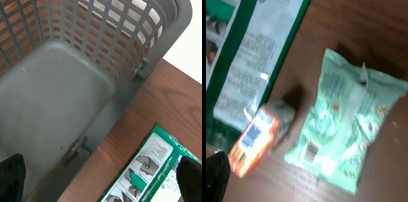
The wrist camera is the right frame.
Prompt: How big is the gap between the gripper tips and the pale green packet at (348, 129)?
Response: About 0.084m from the pale green packet at (348, 129).

